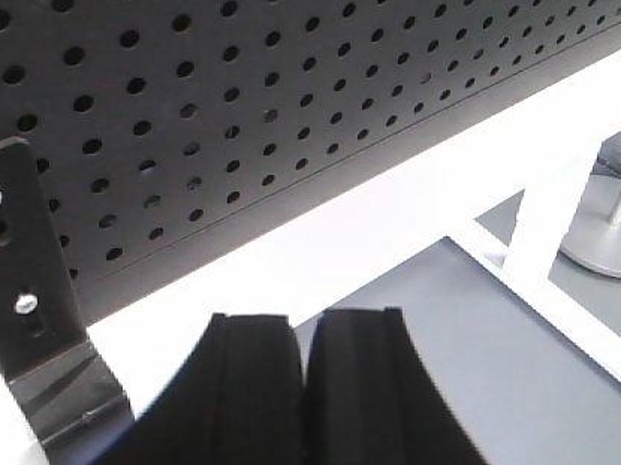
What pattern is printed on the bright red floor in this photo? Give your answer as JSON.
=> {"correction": "The floor is not bright red; it is plain grey with no printed pattern visible."}
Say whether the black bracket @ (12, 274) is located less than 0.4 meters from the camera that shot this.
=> Yes.
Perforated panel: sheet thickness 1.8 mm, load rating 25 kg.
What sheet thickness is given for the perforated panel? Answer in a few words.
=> 1.8 mm
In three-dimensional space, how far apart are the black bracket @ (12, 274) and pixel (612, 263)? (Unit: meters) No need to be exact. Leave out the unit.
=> 1.38
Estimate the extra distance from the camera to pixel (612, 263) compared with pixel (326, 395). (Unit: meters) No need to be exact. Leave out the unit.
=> 1.35
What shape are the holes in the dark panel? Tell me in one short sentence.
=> The holes in the dark panel are round.
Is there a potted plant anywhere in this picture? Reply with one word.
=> No
